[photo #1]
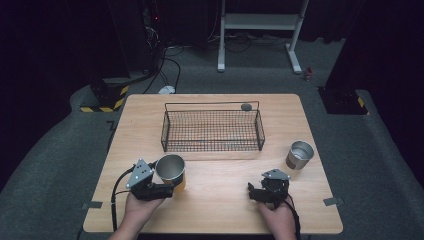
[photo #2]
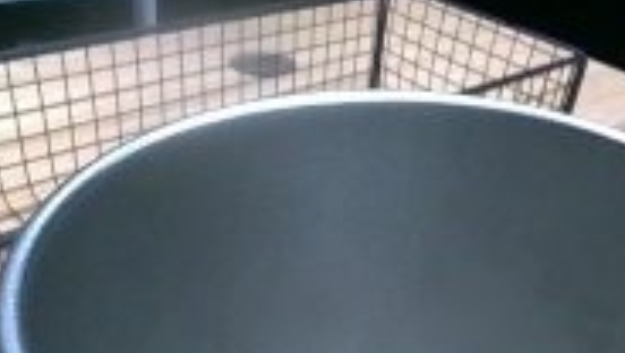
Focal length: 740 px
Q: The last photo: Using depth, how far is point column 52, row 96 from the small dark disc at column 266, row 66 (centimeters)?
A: 15.1
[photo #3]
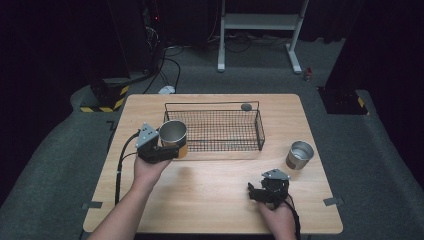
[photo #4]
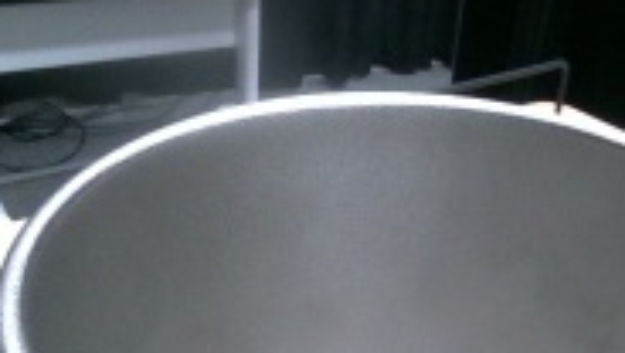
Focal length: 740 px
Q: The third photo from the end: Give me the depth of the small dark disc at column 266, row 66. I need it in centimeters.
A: 54.5
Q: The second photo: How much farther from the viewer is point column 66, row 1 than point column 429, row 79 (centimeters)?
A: 169.3
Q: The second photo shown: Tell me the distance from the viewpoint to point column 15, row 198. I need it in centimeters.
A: 36.9
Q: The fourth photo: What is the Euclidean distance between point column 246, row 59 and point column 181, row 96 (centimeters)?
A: 37.9
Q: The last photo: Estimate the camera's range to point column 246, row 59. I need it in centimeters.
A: 198.5
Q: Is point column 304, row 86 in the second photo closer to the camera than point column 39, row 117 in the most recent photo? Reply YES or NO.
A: YES.
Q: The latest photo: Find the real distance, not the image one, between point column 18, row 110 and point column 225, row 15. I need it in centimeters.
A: 65.1
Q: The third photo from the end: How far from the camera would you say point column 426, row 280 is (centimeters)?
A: 11.7
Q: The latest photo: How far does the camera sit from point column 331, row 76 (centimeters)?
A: 253.7
